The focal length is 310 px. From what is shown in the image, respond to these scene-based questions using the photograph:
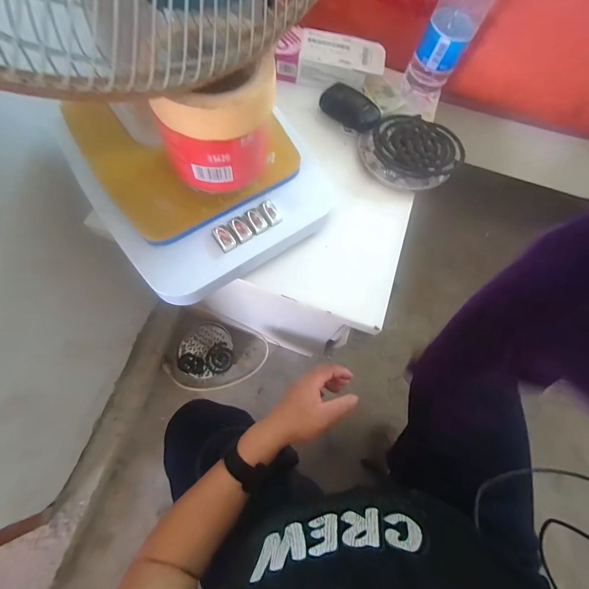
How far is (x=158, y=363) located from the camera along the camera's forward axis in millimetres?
751

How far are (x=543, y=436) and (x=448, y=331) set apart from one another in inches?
32.42

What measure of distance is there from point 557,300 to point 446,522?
0.219 metres

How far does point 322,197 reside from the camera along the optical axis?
392 mm

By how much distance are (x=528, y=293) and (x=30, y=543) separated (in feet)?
3.017

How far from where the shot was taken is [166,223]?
32.7 cm

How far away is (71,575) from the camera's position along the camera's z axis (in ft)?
1.957

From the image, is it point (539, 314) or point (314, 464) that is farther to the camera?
point (314, 464)

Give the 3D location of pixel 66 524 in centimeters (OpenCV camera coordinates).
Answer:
(-45.0, 45.5, 60.2)

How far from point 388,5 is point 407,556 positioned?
0.687m

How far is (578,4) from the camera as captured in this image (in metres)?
0.425

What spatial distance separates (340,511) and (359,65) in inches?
23.44

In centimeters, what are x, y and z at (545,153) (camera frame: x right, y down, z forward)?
(51.8, -29.2, 63.0)

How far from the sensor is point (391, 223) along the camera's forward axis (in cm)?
40.6

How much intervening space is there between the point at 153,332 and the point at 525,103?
88.5 cm

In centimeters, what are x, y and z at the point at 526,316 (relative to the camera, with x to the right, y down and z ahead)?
(21.6, 2.0, 28.4)

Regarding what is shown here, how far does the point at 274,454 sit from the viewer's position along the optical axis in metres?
0.365

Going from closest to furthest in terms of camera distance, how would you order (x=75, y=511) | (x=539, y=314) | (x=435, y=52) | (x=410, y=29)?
(x=539, y=314) < (x=435, y=52) < (x=410, y=29) < (x=75, y=511)

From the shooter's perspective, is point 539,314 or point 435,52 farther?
point 435,52

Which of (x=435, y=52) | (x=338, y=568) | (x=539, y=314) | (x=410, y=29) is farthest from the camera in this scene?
(x=410, y=29)

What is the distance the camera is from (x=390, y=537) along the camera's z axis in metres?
0.244

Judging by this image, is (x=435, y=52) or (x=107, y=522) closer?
(x=435, y=52)

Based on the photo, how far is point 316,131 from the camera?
460 mm
